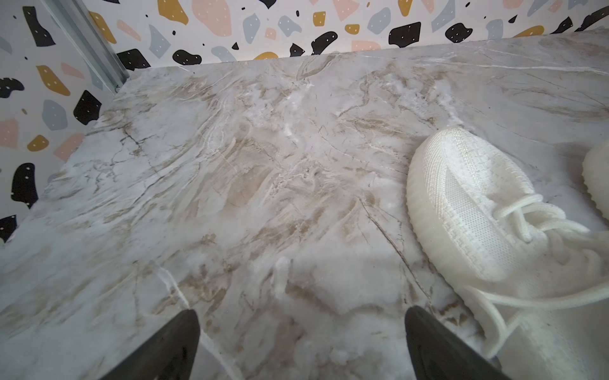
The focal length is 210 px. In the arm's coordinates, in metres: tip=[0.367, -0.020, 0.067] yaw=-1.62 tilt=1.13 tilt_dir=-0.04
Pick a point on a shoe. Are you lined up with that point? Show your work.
Shoe: pixel (519, 260)
Going straight down, the gripper lands at: (303, 336)
Error right in the image ≈ 0.124 m
Error up in the image ≈ 0.029 m
Image right, in the arm's axes = (cos(yaw), sin(yaw)) = (cos(-1.62), sin(-1.62)) = (-0.049, -0.999)
Image up, in the arm's axes = (-sin(yaw), cos(yaw)) = (0.999, -0.049)
Move = error right × image right + error up × image up = 0.124 × (-0.049, -0.999) + 0.029 × (0.999, -0.049) = (0.023, -0.125) m
Goal = tip + move = (0.367, -0.020) + (0.023, -0.125) = (0.390, -0.145) m
Distance to move = √(0.023² + (-0.125)²) = 0.127 m
Lined up (within 0.02 m)? 0.127 ≥ 0.02, so no
